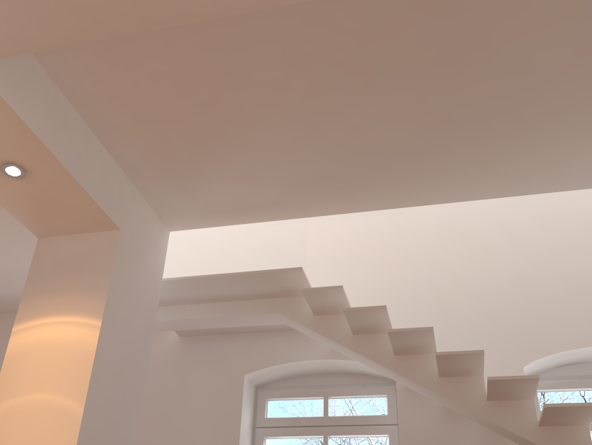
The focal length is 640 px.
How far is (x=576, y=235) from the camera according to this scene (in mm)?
5515

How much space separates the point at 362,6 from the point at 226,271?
3.53m

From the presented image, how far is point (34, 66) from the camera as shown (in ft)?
11.4

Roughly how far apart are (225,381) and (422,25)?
11.7 ft

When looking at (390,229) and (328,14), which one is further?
(390,229)

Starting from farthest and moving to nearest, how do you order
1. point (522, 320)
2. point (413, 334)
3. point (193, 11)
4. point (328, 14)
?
point (522, 320), point (413, 334), point (328, 14), point (193, 11)

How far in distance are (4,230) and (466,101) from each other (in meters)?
3.69

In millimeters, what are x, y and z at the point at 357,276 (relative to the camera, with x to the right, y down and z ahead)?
(559, 486, 5797)

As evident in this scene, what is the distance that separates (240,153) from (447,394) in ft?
7.10

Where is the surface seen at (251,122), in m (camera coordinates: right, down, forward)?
(-0.27, -0.61, 3.88)

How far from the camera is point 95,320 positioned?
3897 millimetres

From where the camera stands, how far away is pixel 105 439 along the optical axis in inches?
149

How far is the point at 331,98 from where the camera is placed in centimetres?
368

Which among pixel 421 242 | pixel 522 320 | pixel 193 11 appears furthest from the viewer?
pixel 421 242

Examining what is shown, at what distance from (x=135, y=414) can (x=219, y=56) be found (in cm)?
237

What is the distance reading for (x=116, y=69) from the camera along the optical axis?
11.6 feet

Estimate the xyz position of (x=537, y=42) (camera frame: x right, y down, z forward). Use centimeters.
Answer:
(123, -92, 329)

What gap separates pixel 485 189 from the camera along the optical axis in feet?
14.4

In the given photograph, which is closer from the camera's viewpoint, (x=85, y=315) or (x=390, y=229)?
(x=85, y=315)

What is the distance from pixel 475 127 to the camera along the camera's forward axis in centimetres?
387

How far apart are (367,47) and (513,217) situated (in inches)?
117

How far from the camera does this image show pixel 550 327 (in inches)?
203
